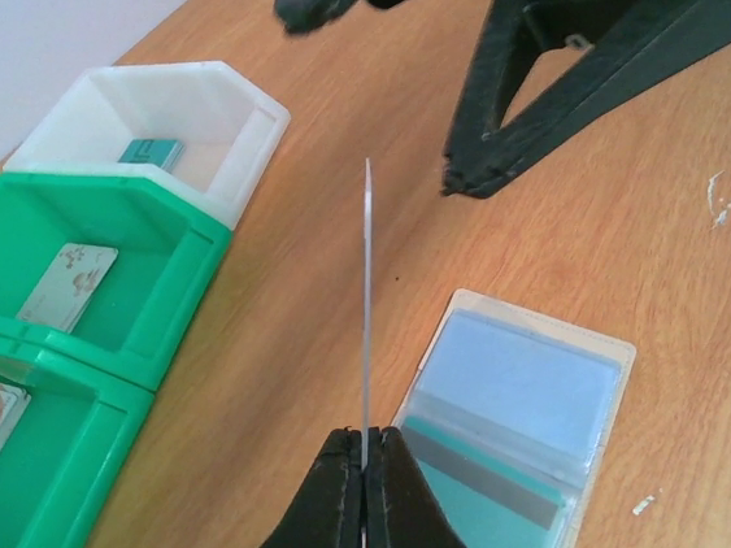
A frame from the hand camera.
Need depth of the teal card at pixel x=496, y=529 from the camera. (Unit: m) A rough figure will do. I'd say 0.24 m.
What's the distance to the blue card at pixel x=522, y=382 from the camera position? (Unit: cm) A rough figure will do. Depth: 27 cm.
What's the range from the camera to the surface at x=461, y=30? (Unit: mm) I'd estimate 469 mm.
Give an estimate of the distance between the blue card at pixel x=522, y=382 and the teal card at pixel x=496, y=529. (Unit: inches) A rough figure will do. Around 3 in, point to point.
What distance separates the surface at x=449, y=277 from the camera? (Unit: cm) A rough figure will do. Depth: 33 cm.
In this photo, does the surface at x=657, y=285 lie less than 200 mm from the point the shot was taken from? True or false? false
